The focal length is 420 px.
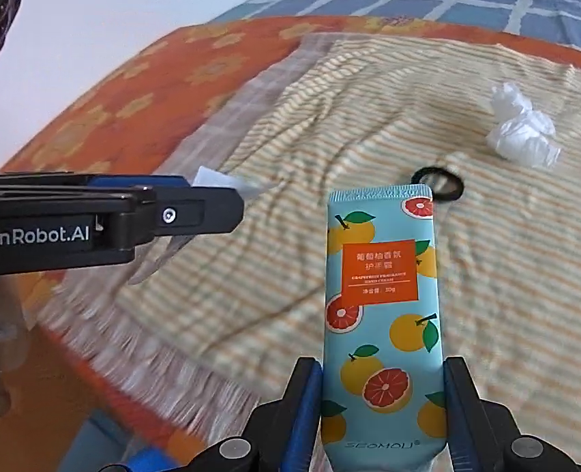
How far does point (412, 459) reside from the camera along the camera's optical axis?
8.8cm

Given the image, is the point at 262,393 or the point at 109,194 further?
the point at 262,393

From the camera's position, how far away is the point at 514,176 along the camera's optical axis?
0.293 metres

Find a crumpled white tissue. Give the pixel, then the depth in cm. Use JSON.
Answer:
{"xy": [518, 127], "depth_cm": 28.2}

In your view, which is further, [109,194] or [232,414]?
[232,414]

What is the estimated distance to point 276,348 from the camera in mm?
252

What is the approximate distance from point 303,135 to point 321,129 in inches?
0.77

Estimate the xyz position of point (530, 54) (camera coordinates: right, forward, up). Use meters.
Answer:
(0.302, 0.451, 0.248)

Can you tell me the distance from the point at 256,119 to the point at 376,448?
399mm

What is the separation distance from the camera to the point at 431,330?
11.0 cm

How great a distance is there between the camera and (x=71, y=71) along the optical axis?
763 mm

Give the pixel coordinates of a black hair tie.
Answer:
(444, 183)

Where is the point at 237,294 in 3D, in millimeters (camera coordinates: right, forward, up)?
(-37, 286, -39)

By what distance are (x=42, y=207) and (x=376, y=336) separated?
0.096 m

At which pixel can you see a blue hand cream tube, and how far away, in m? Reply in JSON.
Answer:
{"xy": [380, 325], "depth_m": 0.114}

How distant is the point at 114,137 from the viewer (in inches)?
21.82

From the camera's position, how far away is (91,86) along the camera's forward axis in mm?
811

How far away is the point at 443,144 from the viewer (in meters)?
0.335

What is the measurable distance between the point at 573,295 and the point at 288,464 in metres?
0.225

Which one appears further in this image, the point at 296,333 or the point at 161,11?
the point at 161,11
